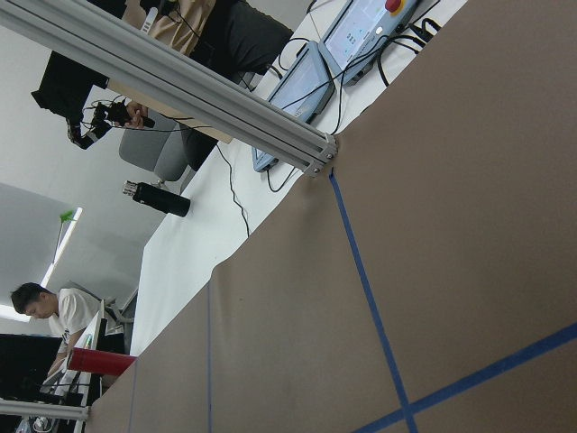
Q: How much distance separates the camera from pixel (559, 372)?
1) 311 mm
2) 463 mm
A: 1
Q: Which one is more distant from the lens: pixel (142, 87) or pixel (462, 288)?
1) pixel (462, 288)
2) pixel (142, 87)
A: 2
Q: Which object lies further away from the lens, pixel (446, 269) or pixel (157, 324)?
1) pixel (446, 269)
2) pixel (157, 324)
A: 2
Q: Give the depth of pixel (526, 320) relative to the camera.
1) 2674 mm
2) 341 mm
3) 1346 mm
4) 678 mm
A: 2
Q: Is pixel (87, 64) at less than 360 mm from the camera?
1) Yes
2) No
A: 2
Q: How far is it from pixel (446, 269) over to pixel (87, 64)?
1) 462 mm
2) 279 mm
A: 1
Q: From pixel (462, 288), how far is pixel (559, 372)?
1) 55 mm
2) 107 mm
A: 2
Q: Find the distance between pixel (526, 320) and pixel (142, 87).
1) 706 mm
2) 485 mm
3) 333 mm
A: 2
